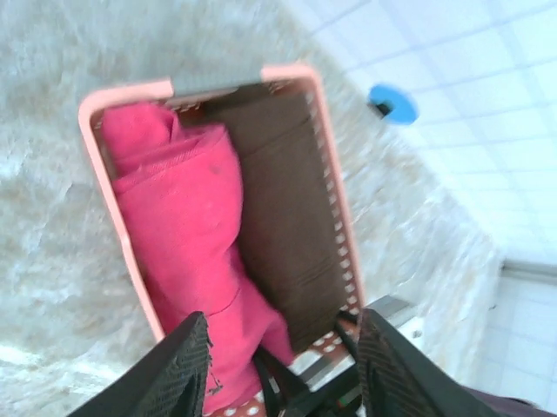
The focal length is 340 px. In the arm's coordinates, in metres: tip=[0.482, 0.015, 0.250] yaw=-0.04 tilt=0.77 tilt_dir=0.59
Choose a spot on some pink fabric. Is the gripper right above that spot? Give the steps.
Pink fabric: at (178, 184)
Going straight down, the gripper lands at: (128, 253)
Gap right in the picture ≈ 0.024 m
Gap up in the picture ≈ 0.045 m
Picture right, in the arm's axes = (cos(yaw), sin(yaw)) = (cos(-0.04), sin(-0.04)) = (0.999, -0.040)
Picture up, in the arm's axes = (-sin(yaw), cos(yaw)) = (0.040, 0.999)
Move = gap right × picture right + gap up × picture up = 0.024 × (0.999, -0.040) + 0.045 × (0.040, 0.999) = (0.026, 0.044) m
Target = tip + move = (0.482, 0.015) + (0.026, 0.044) = (0.508, 0.059) m
Length of the move = √(0.026² + 0.044²) = 0.051 m
Lined up (within 0.02 m)? 0.051 ≥ 0.02, so no
